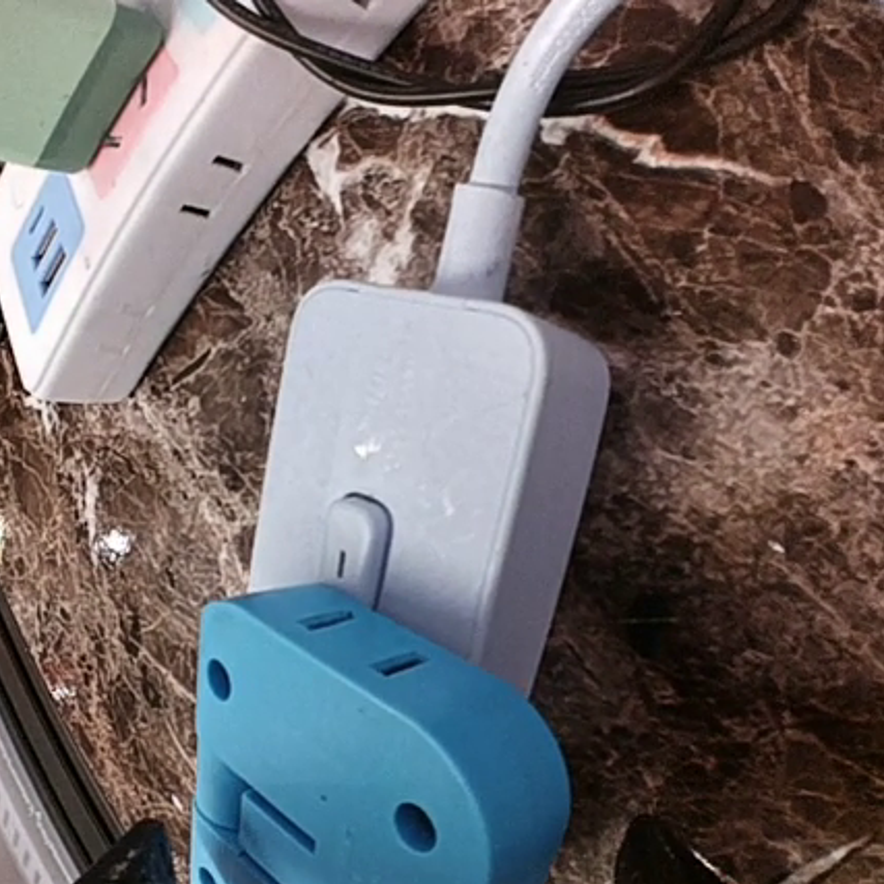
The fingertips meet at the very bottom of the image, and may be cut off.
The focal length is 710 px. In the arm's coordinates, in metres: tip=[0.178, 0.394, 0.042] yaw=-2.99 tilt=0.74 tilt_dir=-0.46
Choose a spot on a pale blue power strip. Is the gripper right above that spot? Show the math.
Pale blue power strip: pixel (381, 785)
Spot straight below the gripper: (395, 858)
Offset right in the image ~ 0.012 m
Offset up in the image ~ 0.023 m
Image right, in the arm's axes = (cos(yaw), sin(yaw)) = (cos(-2.99), sin(-2.99)) = (-0.989, -0.151)
Image up, in the arm's axes = (-sin(yaw), cos(yaw)) = (0.151, -0.989)
Move = offset right * image right + offset up * image up = 0.012 * (-0.989, -0.151) + 0.023 * (0.151, -0.989) = (-0.008, -0.025) m
New position = tip + move = (0.178, 0.394) + (-0.008, -0.025) = (0.170, 0.369) m
Distance to move = sqrt((-0.008)**2 + (-0.025)**2) = 0.026 m
Lined up (within 0.02 m)? 0.026 >= 0.02, so no
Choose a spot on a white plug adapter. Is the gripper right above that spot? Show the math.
White plug adapter: pixel (437, 419)
Spot straight below the gripper: (395, 858)
Offset right in the image ~ 0.006 m
Offset up in the image ~ 0.062 m
Image right, in the arm's axes = (cos(yaw), sin(yaw)) = (cos(-2.99), sin(-2.99)) = (-0.989, -0.151)
Image up, in the arm's axes = (-sin(yaw), cos(yaw)) = (0.151, -0.989)
Move = offset right * image right + offset up * image up = 0.006 * (-0.989, -0.151) + 0.062 * (0.151, -0.989) = (0.003, -0.062) m
New position = tip + move = (0.178, 0.394) + (0.003, -0.062) = (0.181, 0.332) m
Distance to move = sqrt(0.003**2 + (-0.062)**2) = 0.062 m
Lined up (within 0.02 m)? 0.062 >= 0.02, so no
